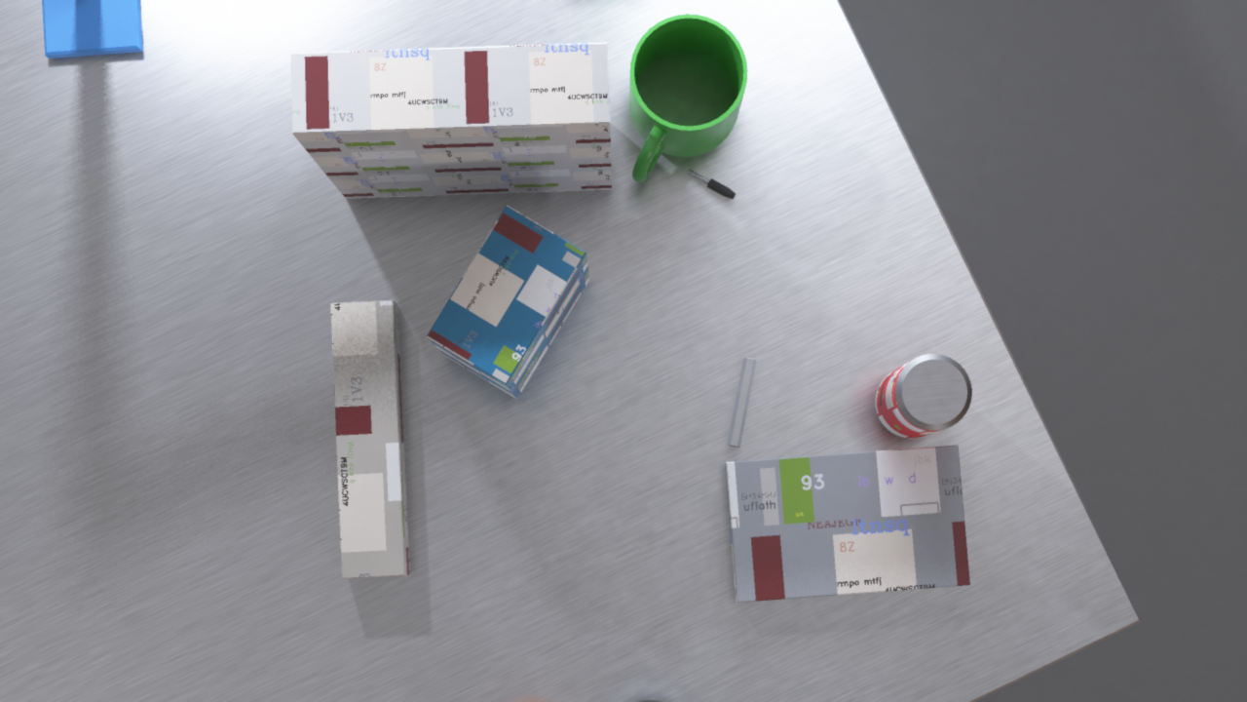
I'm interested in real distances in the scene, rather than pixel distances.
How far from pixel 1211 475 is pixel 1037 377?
0.686 feet

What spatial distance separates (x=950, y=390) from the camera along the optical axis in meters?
1.583

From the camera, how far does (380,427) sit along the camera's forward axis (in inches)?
65.94

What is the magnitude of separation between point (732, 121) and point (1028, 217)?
850 millimetres

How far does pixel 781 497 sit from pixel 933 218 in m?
0.240

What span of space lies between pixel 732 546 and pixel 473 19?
440 mm

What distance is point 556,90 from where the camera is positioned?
1.449 metres

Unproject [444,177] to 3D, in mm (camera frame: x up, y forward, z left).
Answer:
(123, 1644, 128)

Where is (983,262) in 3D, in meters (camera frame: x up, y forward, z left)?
(0.093, 2.442, -0.382)

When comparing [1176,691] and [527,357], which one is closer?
[527,357]

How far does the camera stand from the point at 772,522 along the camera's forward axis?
168.6cm

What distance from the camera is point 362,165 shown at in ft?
5.174

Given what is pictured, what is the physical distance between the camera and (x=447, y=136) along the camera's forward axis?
1.474 meters

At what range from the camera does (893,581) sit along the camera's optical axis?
5.520 feet

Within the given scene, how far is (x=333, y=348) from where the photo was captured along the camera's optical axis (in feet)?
5.510

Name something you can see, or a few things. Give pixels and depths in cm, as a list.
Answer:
- mug [685,88]: 173.1 cm
- box [847,524]: 168.6 cm

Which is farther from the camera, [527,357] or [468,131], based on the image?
[527,357]

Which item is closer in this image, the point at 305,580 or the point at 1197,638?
the point at 305,580
